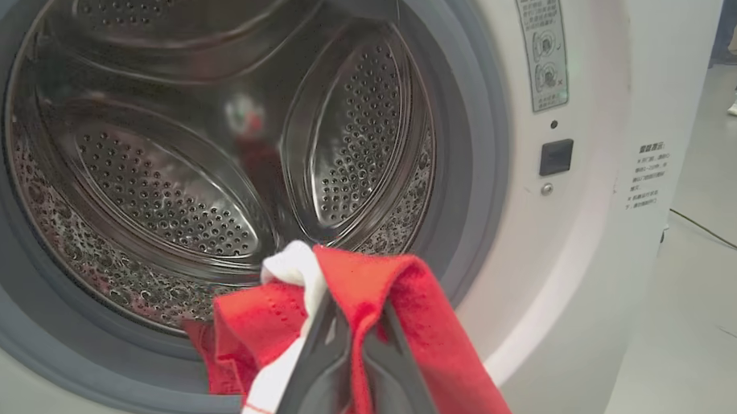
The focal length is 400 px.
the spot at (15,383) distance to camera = 8.2 in
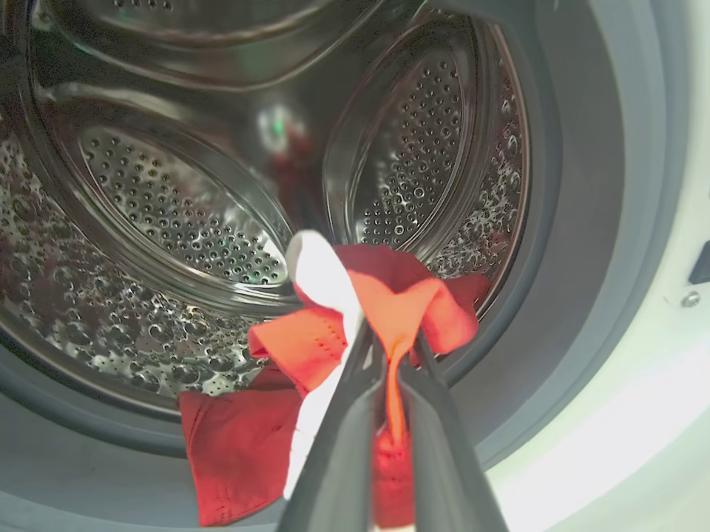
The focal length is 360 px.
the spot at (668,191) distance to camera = 4.2 in
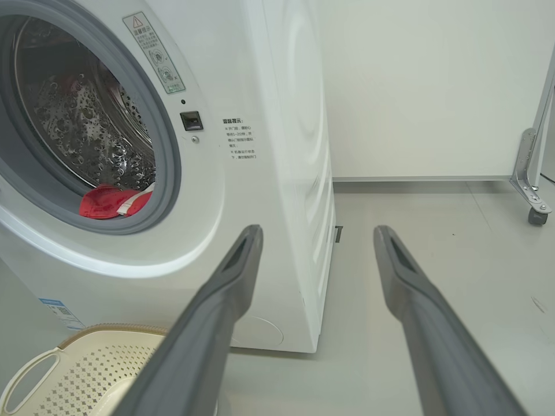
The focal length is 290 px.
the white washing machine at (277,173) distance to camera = 12.2 in
